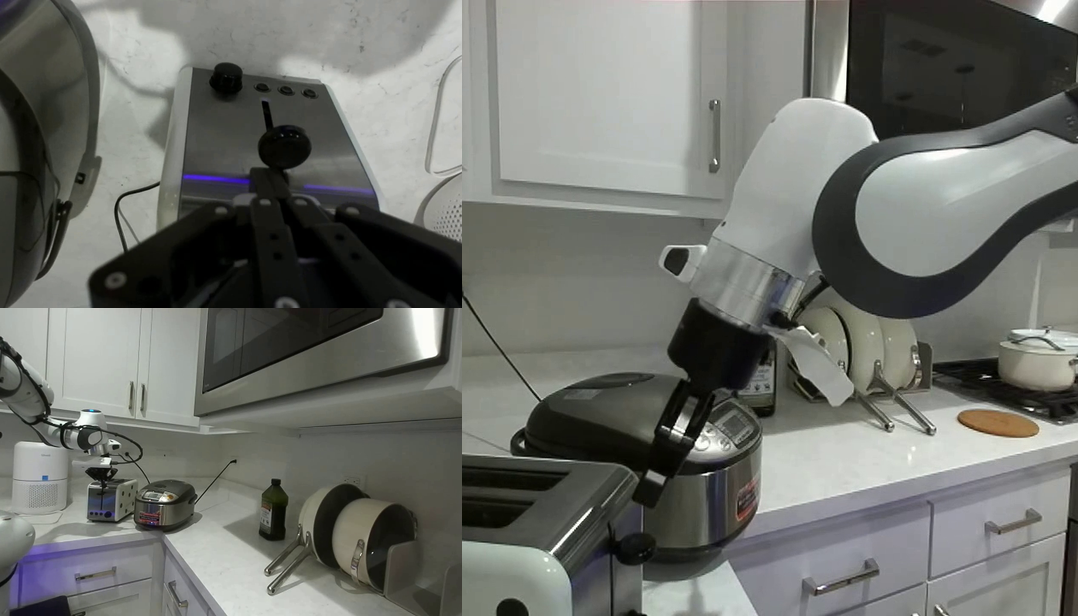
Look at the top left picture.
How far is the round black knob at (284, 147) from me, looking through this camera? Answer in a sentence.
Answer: The depth is 19.1 cm.
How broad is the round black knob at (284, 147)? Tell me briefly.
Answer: Just about 3.2 cm.
